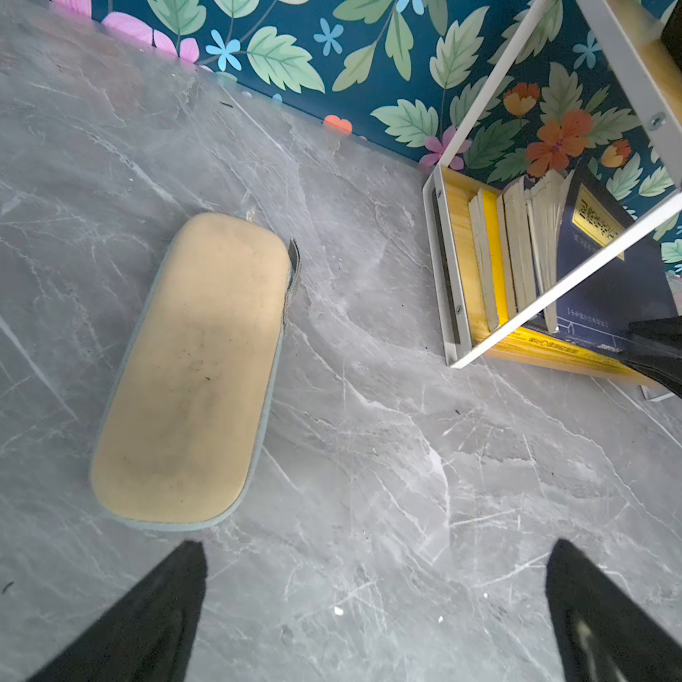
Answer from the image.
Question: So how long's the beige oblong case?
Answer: It's about 0.170 metres long.

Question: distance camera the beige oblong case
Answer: 0.188 metres.

